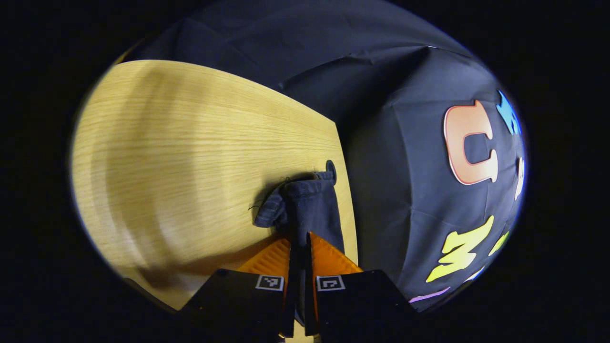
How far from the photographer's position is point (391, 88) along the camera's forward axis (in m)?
0.304

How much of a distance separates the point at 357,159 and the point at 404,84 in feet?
0.953

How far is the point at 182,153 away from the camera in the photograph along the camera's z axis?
87 mm

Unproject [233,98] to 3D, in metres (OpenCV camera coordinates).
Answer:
(-0.075, -0.092, 0.132)

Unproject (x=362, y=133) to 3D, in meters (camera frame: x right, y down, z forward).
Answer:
(0.156, -0.124, 0.371)

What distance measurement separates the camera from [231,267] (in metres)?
0.099

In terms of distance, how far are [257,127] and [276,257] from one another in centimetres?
14.5

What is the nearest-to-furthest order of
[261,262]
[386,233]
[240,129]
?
[261,262], [240,129], [386,233]

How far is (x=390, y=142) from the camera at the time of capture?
33.5 cm

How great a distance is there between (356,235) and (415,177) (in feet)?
0.849

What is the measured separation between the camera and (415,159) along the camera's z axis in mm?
312

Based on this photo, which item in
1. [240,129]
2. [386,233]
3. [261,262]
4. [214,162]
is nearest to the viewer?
[261,262]

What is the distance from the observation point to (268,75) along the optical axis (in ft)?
1.263

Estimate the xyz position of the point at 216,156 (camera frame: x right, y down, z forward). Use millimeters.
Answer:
(-74, -17, 113)

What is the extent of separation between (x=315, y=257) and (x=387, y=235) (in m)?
0.383

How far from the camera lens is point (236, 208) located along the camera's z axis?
0.398 ft

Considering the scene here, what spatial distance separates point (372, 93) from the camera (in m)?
0.337

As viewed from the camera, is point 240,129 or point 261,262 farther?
point 240,129

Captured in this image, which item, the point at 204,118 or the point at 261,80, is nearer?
the point at 204,118

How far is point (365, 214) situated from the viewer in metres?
0.397

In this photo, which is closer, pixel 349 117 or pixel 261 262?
pixel 261 262

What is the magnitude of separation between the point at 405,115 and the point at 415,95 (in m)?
0.085
